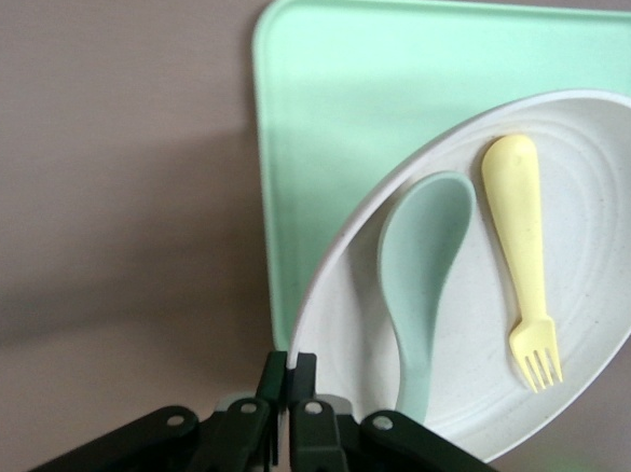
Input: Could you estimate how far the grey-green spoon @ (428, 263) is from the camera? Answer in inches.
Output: It's 6.4 inches away.
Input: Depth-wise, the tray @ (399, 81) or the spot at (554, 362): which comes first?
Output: The closer one is the spot at (554, 362).
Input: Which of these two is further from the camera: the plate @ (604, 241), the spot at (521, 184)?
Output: The plate @ (604, 241) is farther.
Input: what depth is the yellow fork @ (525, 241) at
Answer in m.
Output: Estimated at 0.178 metres.
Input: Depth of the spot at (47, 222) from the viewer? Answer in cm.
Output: The camera is 24.5 centimetres from the spot at (47, 222).
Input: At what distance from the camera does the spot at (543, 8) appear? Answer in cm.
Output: Its depth is about 32.5 centimetres.
